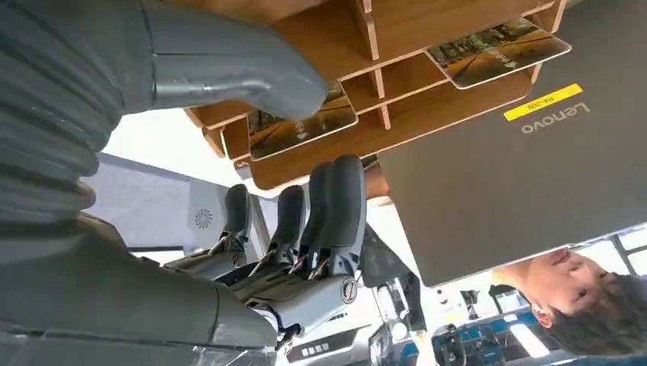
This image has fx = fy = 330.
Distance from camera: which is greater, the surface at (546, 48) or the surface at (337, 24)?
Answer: The surface at (337, 24).
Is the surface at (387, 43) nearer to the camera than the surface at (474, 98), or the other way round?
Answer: The surface at (387, 43).
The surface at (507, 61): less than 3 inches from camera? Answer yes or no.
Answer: No.
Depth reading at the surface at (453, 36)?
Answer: 6.7 inches.
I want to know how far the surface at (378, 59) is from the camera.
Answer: 6.9 inches.
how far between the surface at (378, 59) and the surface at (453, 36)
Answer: 1.6 inches.
